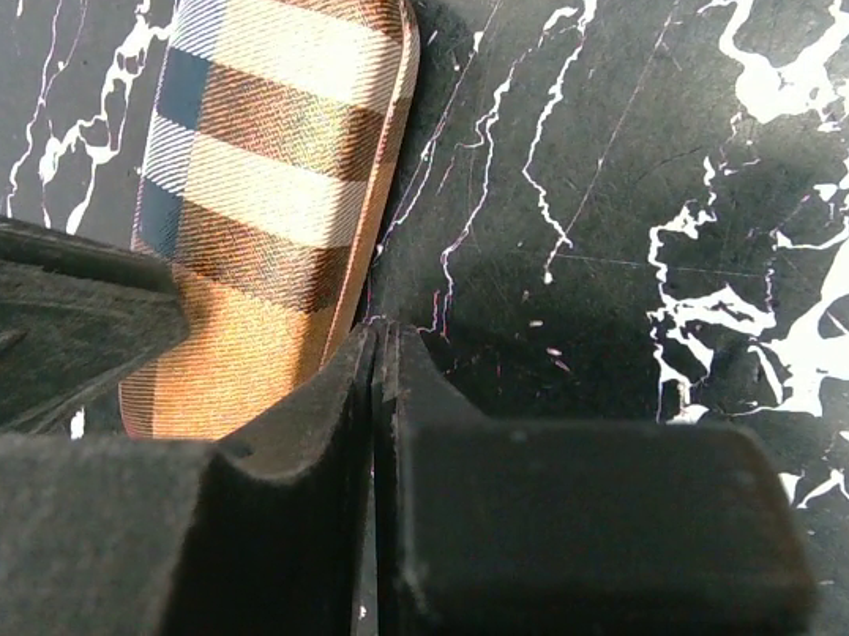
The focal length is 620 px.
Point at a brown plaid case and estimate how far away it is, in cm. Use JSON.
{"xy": [287, 82], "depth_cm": 13.6}
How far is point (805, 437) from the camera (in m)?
0.122
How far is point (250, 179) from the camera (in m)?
0.143
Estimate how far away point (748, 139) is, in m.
0.122
